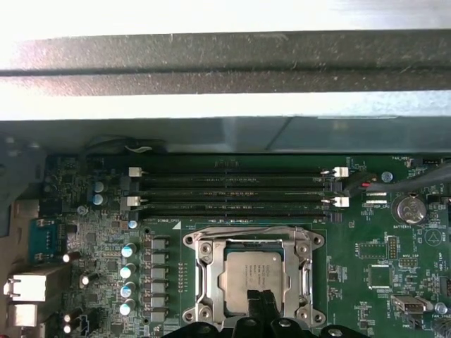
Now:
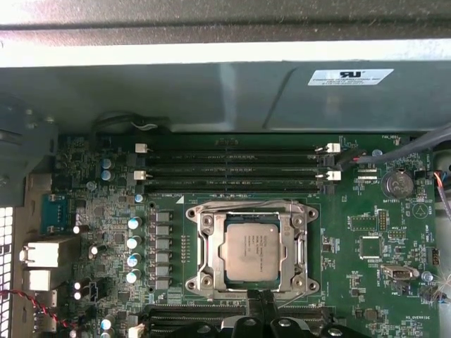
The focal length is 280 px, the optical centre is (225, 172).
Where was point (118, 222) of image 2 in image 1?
[111, 249]
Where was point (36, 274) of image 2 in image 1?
[22, 309]
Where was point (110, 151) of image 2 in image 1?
[102, 173]
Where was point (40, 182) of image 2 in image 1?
[27, 208]
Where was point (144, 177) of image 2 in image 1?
[138, 203]
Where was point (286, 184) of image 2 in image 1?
[290, 209]
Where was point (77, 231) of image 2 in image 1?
[67, 259]
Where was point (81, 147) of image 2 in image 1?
[72, 169]
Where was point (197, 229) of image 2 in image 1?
[195, 257]
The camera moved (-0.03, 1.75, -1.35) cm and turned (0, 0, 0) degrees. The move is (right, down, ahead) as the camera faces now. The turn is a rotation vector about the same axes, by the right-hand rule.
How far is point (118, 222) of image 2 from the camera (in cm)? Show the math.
Same point in image 1: (111, 249)
Lens distortion: small
Without the rotation = (111, 249) rotated by (0, 0, 0) degrees = (111, 249)
Disparity in y = 249 − 222 = 27 px
Pixels from centre = 249 − 172 = 77 px
Depth = (focal length × move down − pixels from centre × move ahead) / disparity = (280 × 1.75 − 77 × (-1.35)) / 27 = (490 − (-103.95)) / 27 = 593.95 / 27 = 22.0 cm
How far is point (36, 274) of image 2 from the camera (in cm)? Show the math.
Same point in image 1: (22, 309)
Lens distortion: small
Without the rotation = (22, 309) rotated by (0, 0, 0) degrees = (22, 309)
Disparity in y = 309 − 274 = 35 px
Pixels from centre = 309 − 172 = 137 px
Depth = (focal length × move down − pixels from centre × move ahead) / disparity = (280 × 1.75 − 137 × (-1.35)) / 35 = (490 − (-184.95)) / 35 = 674.95 / 35 = 19.3 cm
